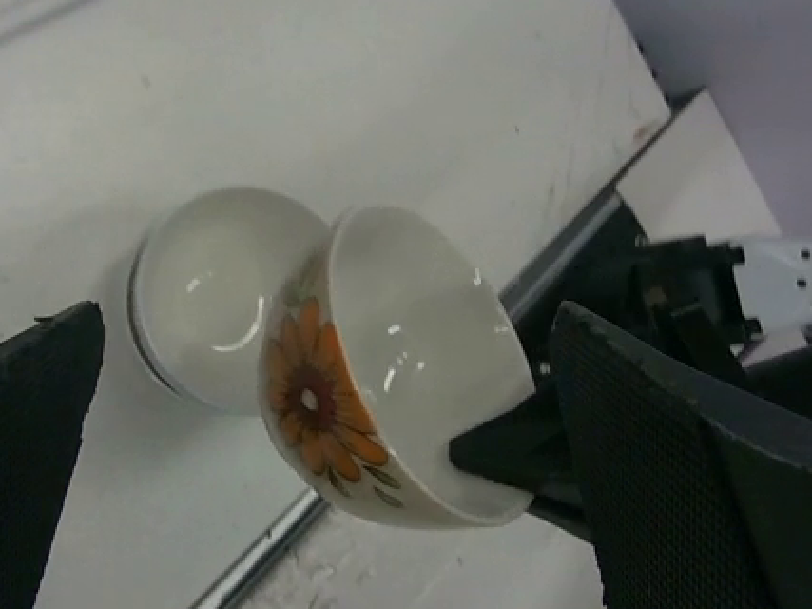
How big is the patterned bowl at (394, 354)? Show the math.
Physical size ≈ 11.3 cm
Opposite edges: (395, 210), (395, 524)
Size in pixels = 524 − 210 = 314 px
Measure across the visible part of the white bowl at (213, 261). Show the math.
Physical size ≈ 11.4 cm
Opposite edges: (175, 388), (254, 188)
Size in pixels = √((254 − 175)² + (388 − 188)²) = 215 px
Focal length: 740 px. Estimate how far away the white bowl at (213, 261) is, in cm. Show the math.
Depth = focal length × physical size ÷ size in pixels = 740 × 11.4 ÷ 215 = 39.2 cm
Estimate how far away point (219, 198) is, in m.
0.39
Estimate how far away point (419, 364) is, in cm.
30.0
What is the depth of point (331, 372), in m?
0.22
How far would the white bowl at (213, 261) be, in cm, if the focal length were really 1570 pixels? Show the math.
Depth = focal length × physical size ÷ size in pixels = 1570 × 11.4 ÷ 215 = 83.2 cm
